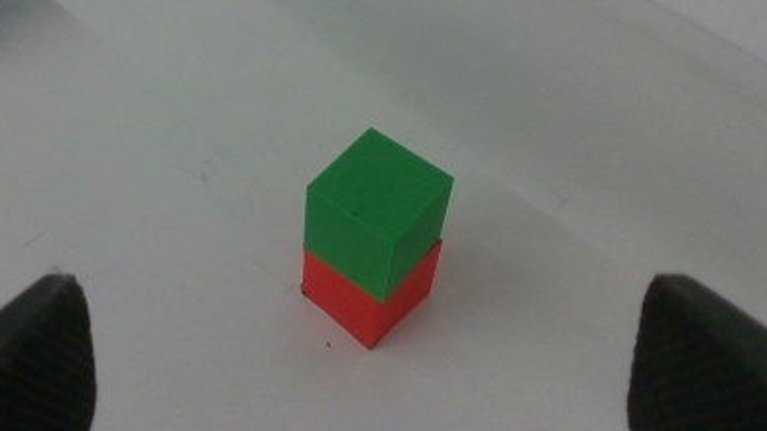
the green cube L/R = Right
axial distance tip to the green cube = 27.1 centimetres
